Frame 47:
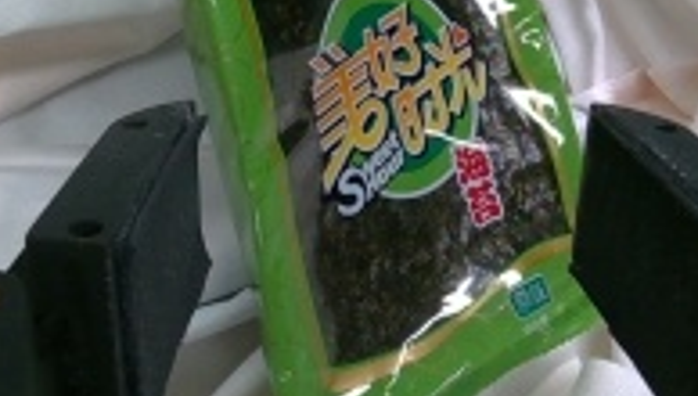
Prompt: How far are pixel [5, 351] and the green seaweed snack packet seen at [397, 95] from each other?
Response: distance from pixel [5, 351] to the green seaweed snack packet seen at [397, 95] is roughly 12.4 centimeters

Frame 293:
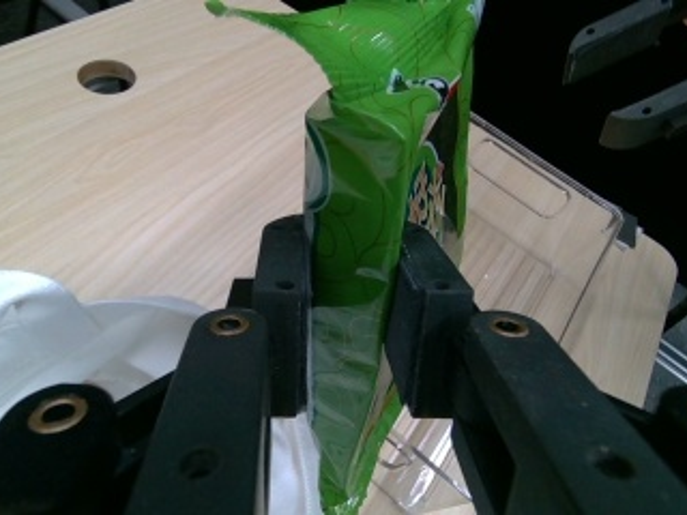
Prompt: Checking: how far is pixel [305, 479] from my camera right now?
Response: From the look of it, pixel [305, 479] is 20.6 centimeters from the camera.

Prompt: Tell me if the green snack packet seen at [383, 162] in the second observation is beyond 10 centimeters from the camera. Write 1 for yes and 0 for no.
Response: 0

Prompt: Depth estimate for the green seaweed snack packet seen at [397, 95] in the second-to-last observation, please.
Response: The camera's distance to the green seaweed snack packet seen at [397, 95] in the second-to-last observation comes out to 17.7 centimeters.

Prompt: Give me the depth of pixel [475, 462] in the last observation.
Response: Measured from the camera, pixel [475, 462] in the last observation is 7.4 centimeters away.

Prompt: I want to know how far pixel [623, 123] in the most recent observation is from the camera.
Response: The camera sees pixel [623, 123] in the most recent observation at a depth of 19.0 centimeters.

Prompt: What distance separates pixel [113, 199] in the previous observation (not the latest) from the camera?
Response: Pixel [113, 199] in the previous observation (not the latest) has a depth from the camera of 8.1 centimeters.

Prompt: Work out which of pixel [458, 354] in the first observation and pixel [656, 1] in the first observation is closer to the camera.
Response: From the camera's viewpoint, the closer of pixel [458, 354] in the first observation and pixel [656, 1] in the first observation is pixel [458, 354] in the first observation.

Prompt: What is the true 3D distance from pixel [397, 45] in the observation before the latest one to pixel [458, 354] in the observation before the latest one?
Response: As the crow flies, pixel [397, 45] in the observation before the latest one to pixel [458, 354] in the observation before the latest one is 7.1 centimeters.

